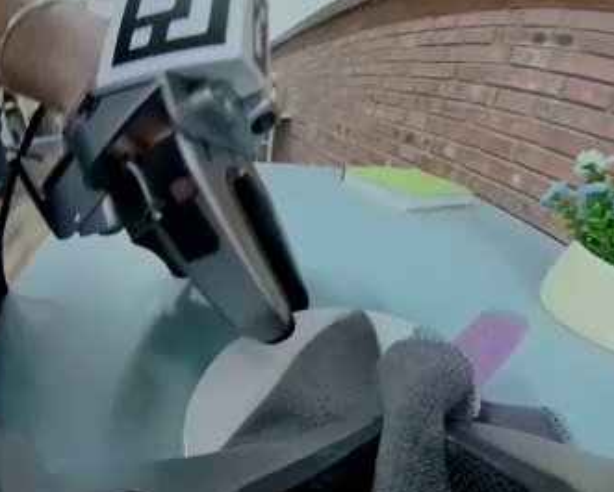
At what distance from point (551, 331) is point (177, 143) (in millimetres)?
302

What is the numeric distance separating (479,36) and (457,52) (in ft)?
0.303

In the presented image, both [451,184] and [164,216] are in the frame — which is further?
[451,184]

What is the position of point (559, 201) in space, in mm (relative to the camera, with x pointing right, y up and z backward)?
(256, 58, -214)

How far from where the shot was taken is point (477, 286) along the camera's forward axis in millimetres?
244

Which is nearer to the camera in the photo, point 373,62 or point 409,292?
point 409,292

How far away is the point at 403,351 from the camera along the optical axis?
0.333 feet

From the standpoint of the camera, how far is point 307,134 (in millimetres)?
1987

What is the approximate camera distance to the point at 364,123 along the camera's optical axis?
1241mm

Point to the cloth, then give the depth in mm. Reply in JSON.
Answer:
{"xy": [412, 450], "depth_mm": 67}

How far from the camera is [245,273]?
0.424 feet

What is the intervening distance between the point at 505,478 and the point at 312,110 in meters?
2.084

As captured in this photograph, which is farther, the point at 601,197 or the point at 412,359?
the point at 601,197

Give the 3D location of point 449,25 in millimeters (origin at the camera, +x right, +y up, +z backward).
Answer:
(393, 746, -726)

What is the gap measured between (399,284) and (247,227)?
15.3 cm

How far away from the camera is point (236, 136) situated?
6.50 inches

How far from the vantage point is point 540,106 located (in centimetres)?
46.6

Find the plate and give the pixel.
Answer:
(227, 387)

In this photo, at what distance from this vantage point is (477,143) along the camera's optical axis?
0.654m
